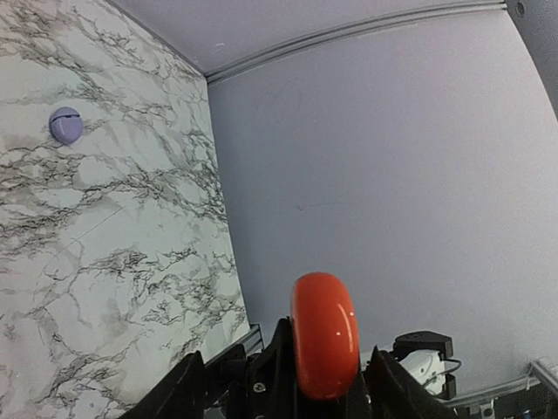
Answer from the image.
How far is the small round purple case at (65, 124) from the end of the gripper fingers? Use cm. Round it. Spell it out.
thirty-nine centimetres
